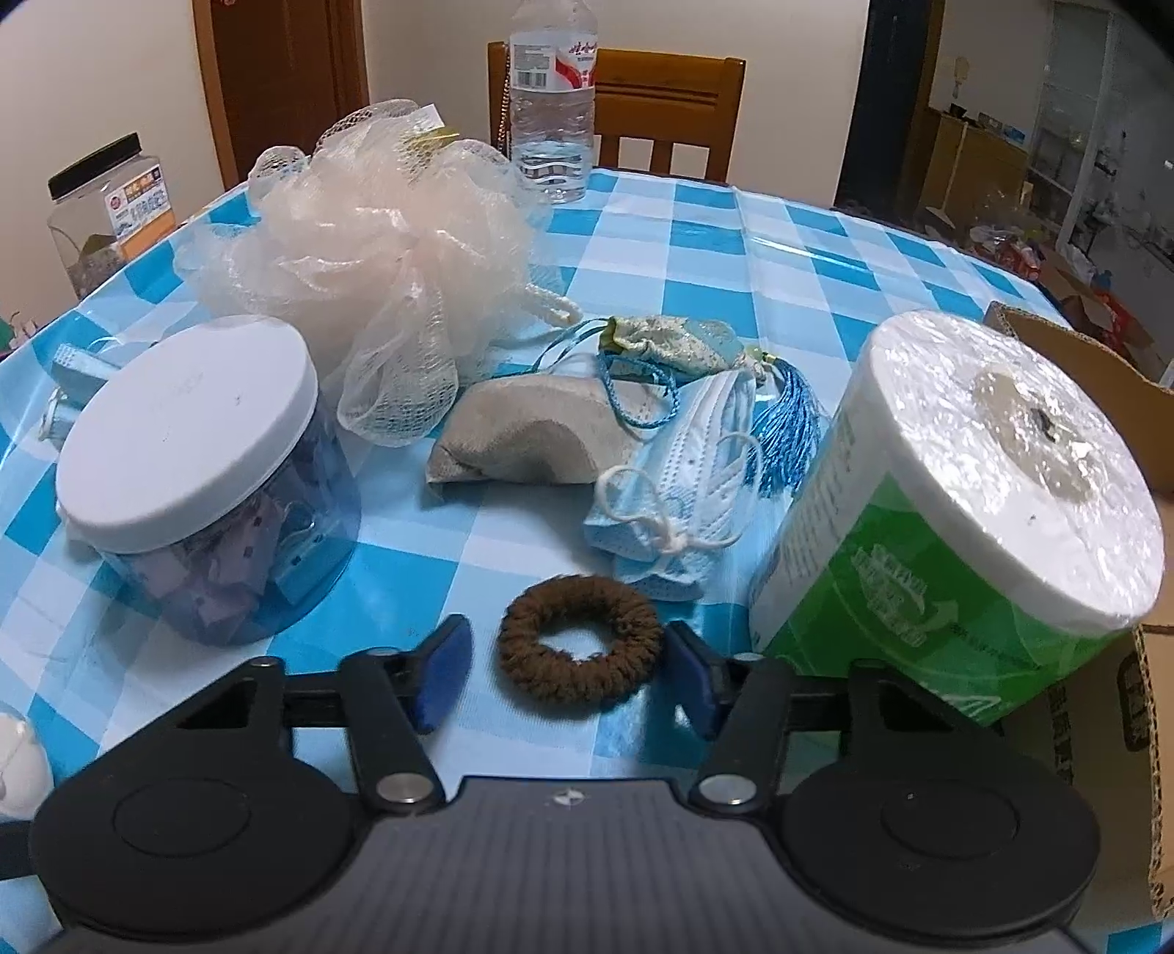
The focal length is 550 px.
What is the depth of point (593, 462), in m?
0.183
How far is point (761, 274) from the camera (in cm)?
33.8
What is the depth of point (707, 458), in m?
0.174
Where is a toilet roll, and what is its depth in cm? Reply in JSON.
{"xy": [972, 531], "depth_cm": 7.6}
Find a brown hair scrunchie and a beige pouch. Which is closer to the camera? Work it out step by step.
Brown hair scrunchie: pixel (548, 674), depth ≈ 14.7 cm
Beige pouch: pixel (527, 428), depth ≈ 18.9 cm
Compare the depths: 14.7 < 18.9
Answer: brown hair scrunchie
